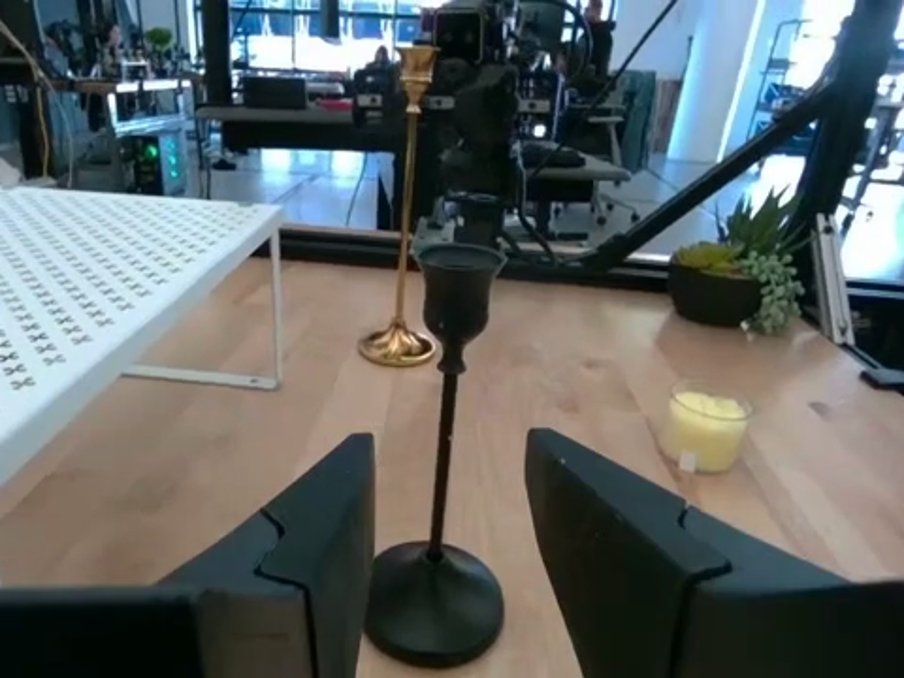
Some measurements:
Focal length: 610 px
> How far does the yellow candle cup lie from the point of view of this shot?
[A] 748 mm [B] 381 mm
B
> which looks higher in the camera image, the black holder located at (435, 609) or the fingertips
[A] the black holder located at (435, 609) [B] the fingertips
B
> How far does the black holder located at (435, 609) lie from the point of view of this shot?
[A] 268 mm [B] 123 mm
A
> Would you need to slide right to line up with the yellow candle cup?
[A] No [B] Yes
B
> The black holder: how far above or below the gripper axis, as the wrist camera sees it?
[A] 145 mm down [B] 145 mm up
A
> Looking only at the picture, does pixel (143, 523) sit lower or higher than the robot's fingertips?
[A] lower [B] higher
A
